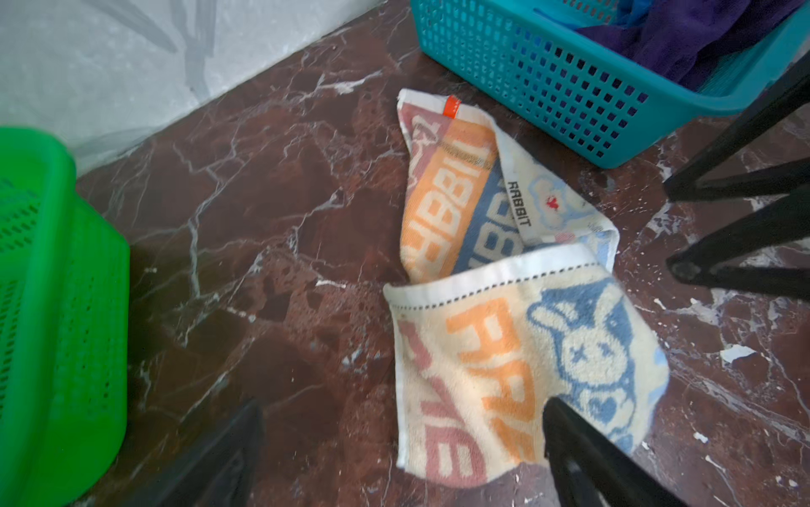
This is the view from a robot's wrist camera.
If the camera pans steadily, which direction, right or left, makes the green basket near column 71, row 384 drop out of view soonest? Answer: right
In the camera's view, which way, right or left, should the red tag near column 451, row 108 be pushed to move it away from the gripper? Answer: right
